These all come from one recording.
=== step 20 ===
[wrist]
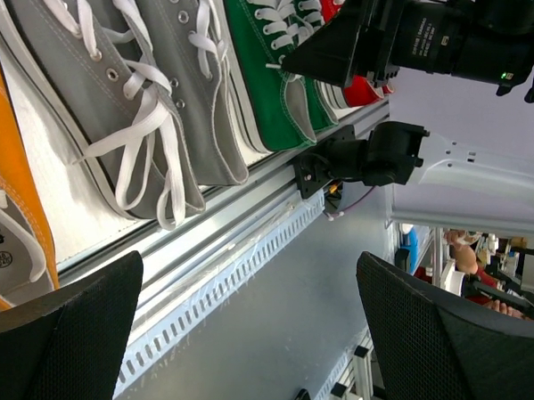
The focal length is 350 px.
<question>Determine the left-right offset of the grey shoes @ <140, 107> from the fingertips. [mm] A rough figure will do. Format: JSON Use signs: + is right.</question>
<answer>{"right_mm": -76}</answer>
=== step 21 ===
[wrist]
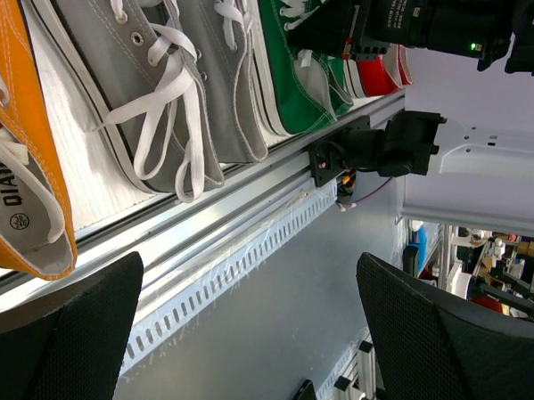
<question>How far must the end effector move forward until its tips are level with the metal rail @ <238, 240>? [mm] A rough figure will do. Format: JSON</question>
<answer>{"answer_mm": 165}</answer>
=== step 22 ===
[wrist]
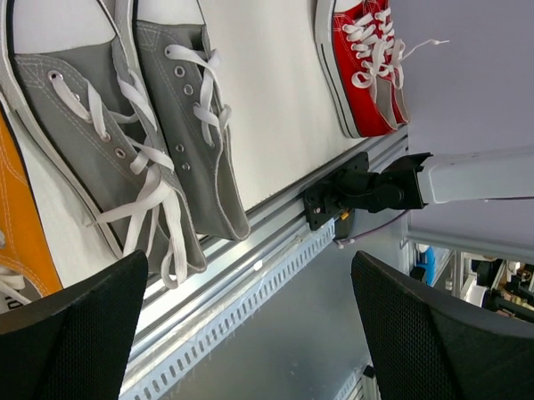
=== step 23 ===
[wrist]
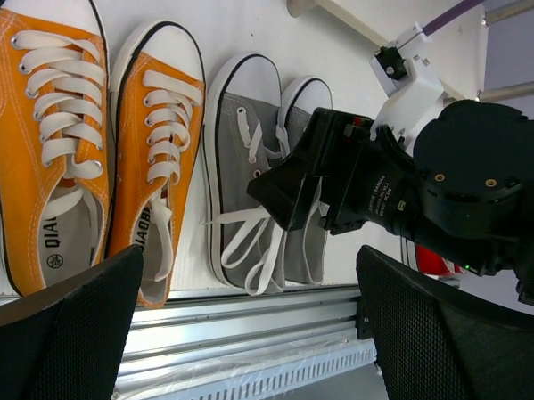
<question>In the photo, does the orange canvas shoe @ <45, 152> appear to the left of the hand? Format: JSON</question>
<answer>{"answer": true}</answer>
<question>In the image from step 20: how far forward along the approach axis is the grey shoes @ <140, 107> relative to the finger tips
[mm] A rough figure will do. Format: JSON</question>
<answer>{"answer_mm": 132}</answer>
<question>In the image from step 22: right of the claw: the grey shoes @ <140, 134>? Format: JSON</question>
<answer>{"answer": false}</answer>
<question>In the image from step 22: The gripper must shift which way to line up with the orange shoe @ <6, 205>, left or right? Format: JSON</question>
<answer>{"answer": "left"}</answer>
